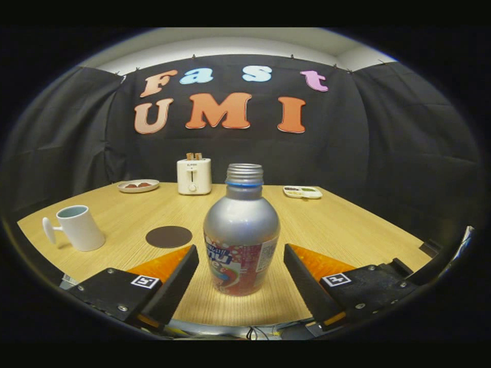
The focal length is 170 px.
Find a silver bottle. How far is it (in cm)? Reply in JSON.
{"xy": [241, 235], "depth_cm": 13.4}
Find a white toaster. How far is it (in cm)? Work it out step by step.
Pixel: (194, 175)
Opposite edges: (177, 175), (211, 174)
Size in pixels = √((211 - 177)² + (175 - 174)²) = 34 px
Actual size ≈ 13.6 cm
Depth = focal length × actual size / size in pixels = 170 × 13.6 / 34 = 68.0 cm
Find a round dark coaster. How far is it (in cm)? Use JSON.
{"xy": [168, 236], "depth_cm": 31.5}
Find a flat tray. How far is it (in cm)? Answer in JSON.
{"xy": [302, 191], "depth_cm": 68.4}
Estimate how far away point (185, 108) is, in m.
0.793
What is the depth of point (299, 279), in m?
0.102
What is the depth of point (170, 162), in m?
0.892
